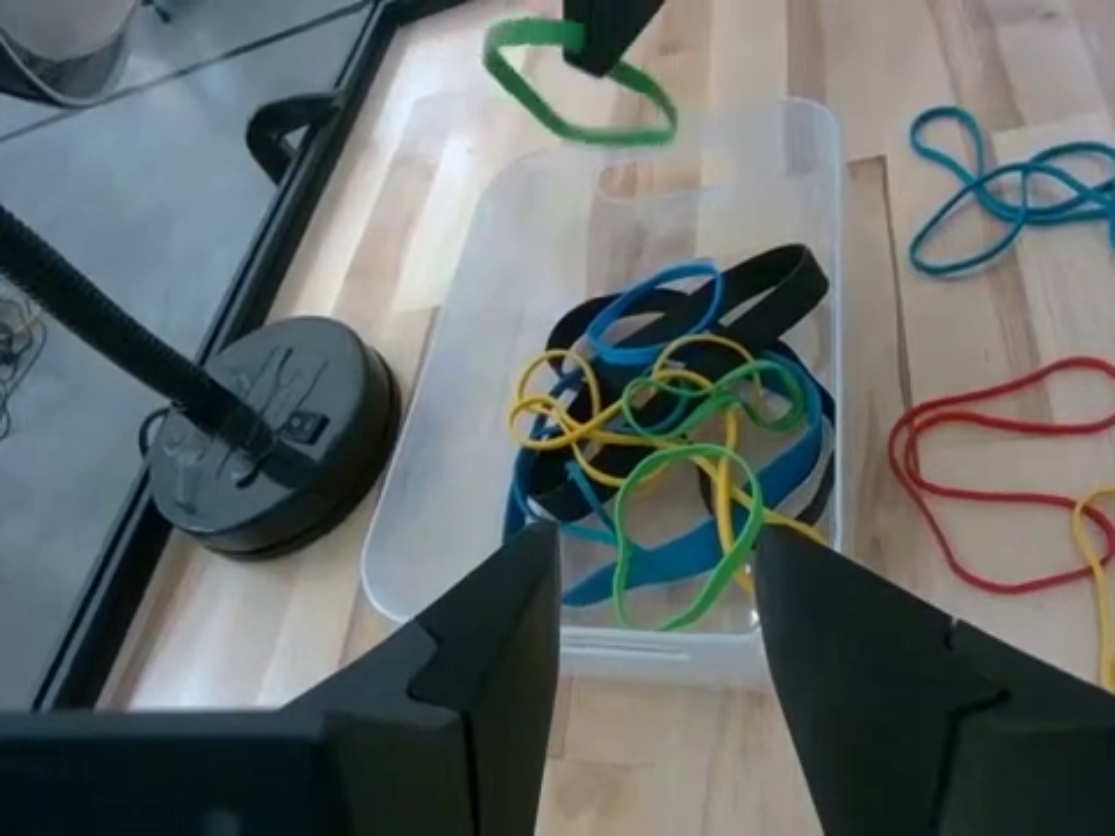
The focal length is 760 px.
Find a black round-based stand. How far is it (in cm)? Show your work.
Location: (256, 500)
Endpoints: (203, 543), (355, 335)
Span in the image = √((355 − 203)² + (543 − 335)²) = 258 px
Physical span ≈ 11.8 cm
Distance = focal length × physical span ÷ span in the image = 760 × 11.8 ÷ 258 = 34.8 cm
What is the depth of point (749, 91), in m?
0.403
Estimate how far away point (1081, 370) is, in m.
0.257
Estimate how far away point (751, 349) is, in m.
0.284
